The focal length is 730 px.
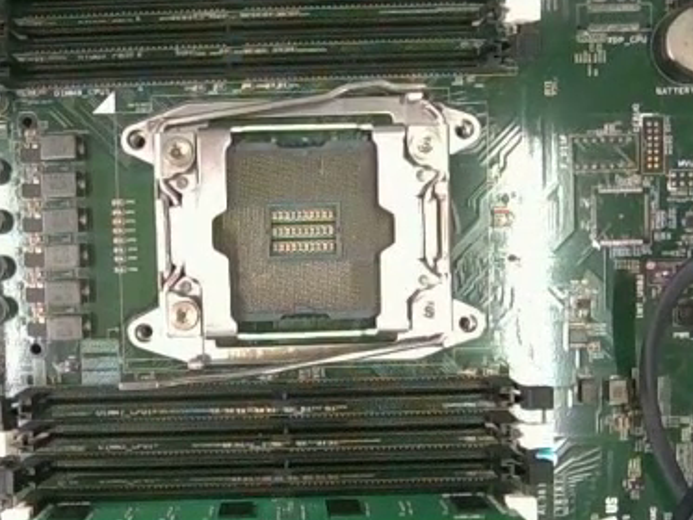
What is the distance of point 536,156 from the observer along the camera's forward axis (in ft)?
0.721

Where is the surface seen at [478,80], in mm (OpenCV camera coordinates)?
(38, -52, 218)

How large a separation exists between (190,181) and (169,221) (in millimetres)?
13

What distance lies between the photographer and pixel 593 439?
0.730ft

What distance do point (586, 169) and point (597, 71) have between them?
29 mm

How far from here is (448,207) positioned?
216 millimetres

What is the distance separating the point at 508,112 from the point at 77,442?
159mm

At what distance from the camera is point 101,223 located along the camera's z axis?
8.21 inches

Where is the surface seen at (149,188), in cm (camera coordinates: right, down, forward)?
(-5.8, -2.1, 21.0)

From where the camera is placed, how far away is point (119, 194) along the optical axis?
0.209m

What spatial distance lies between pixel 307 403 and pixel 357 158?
0.238 feet

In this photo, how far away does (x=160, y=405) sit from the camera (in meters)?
0.209

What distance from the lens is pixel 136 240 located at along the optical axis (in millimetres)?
209

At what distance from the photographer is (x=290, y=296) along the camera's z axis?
21.1 centimetres
